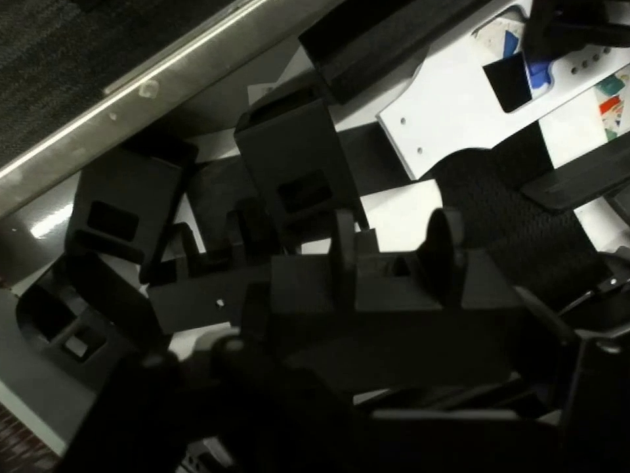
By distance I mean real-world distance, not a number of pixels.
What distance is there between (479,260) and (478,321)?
1.02 inches

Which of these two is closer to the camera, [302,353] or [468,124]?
[302,353]

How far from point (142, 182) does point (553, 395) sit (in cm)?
18.9

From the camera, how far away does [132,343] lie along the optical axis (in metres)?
0.268

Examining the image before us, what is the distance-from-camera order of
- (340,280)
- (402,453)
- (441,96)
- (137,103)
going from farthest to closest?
(441,96), (137,103), (340,280), (402,453)

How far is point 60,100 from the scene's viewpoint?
0.923 metres

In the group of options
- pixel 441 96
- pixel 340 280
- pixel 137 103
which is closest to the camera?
pixel 340 280

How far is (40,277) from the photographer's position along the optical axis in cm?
27.3

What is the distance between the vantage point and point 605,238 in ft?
0.986

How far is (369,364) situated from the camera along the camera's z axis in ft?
0.482

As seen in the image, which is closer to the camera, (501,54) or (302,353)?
(302,353)

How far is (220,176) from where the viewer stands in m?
0.273

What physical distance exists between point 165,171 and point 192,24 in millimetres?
763

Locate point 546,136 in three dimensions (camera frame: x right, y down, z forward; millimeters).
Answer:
(130, -56, 275)

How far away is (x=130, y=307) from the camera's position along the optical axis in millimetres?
282

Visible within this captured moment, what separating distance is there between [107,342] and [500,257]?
0.237 metres

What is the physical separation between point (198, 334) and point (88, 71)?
2.585 feet

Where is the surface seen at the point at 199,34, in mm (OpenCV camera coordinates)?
(-45, -78, 184)

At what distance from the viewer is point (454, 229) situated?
0.142 meters

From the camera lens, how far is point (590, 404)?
9.2cm

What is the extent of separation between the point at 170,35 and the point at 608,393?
94.7cm

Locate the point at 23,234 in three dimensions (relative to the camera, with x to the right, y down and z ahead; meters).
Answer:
(-0.175, -0.001, 0.283)

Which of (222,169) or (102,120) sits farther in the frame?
(222,169)
